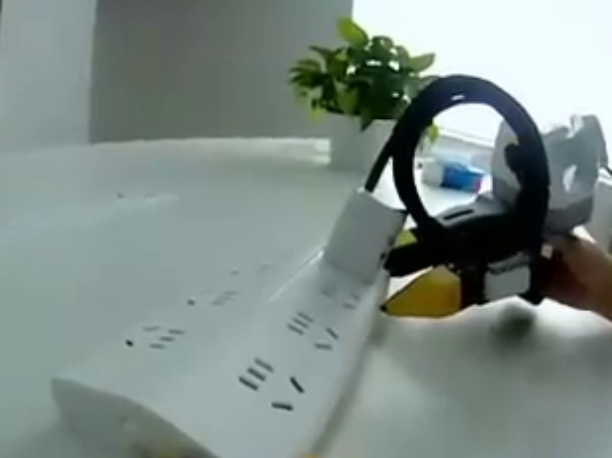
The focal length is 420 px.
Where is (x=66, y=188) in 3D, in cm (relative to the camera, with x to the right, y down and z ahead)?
(-30.1, -5.8, 47.5)

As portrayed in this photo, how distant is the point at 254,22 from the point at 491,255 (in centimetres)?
270.0

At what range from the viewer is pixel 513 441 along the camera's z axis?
0.171 metres

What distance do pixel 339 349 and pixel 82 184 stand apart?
47.0 centimetres

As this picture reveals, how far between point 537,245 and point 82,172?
0.596 meters

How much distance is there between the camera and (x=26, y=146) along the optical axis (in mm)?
2341

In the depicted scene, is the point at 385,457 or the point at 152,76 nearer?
the point at 385,457

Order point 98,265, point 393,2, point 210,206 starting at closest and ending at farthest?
point 98,265
point 210,206
point 393,2

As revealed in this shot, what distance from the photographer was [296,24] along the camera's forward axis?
2449 mm

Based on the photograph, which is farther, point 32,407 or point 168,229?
point 168,229

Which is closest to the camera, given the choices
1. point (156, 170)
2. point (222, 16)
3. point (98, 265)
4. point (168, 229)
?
point (98, 265)

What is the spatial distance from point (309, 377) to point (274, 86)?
8.689 ft

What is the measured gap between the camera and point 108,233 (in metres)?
0.340

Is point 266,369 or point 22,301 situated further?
point 22,301

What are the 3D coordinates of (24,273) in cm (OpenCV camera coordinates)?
(-19.2, 2.8, 24.3)

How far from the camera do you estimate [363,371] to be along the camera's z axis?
214mm

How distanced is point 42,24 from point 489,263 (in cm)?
294.9

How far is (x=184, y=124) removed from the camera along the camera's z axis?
2953 mm

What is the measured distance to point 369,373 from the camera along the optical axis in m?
0.213

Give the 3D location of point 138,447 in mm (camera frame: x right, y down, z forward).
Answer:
(-49, 67, 109)

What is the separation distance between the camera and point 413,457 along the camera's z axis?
0.157 meters

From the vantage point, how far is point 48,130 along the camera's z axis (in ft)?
8.066

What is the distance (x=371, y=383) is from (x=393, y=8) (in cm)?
248.7
